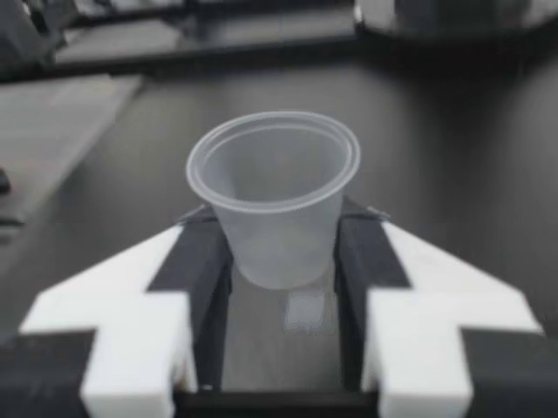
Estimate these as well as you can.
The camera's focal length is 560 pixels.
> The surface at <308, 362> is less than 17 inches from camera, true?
Yes.
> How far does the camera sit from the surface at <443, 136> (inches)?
About 15.6 inches.
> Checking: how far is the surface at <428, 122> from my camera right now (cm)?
Approximately 41.7 centimeters.
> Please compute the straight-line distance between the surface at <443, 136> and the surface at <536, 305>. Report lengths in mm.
Roughly 169 millimeters in a straight line.
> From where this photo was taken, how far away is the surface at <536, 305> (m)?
About 0.260 meters.
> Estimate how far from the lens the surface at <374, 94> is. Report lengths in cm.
It's about 47.1 centimeters away.
